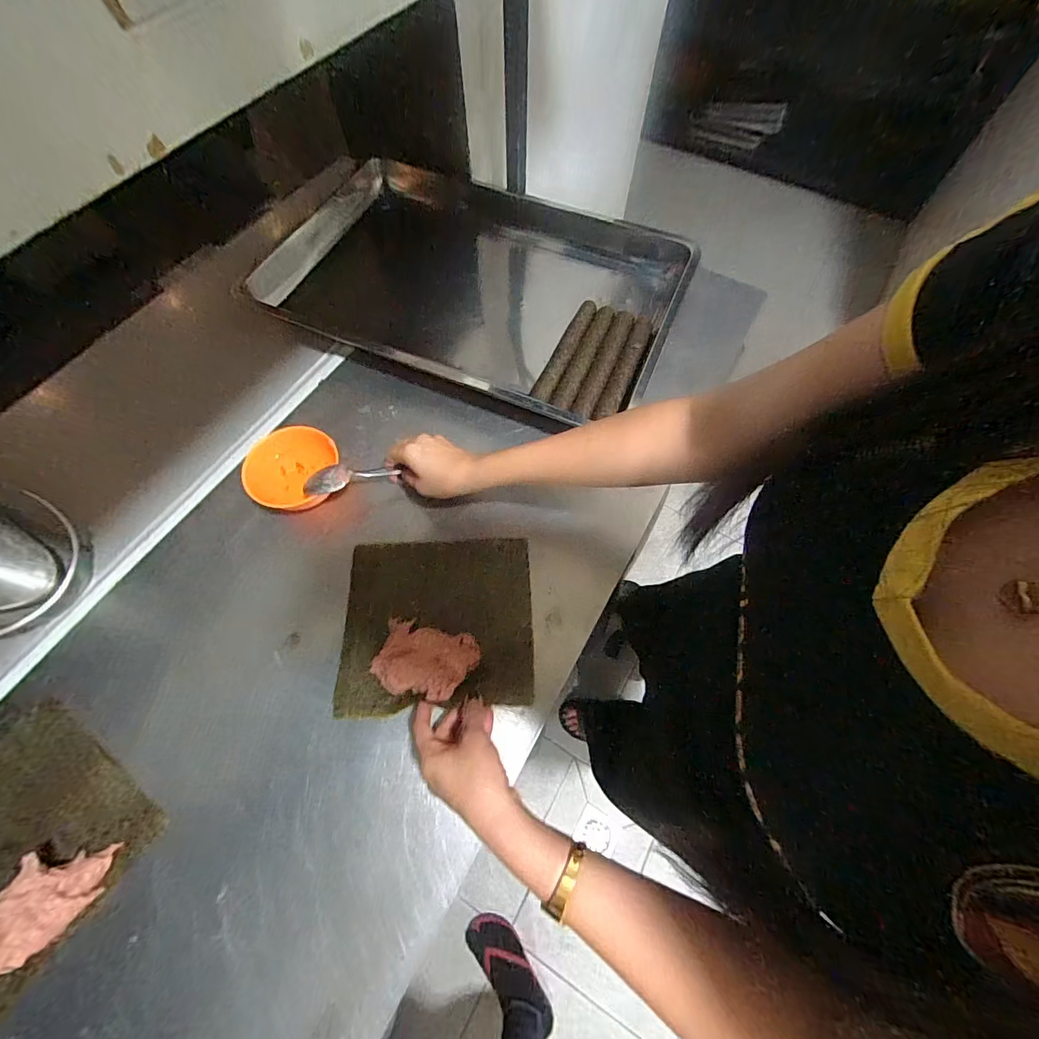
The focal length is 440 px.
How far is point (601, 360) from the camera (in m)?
0.592
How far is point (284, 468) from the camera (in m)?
0.498
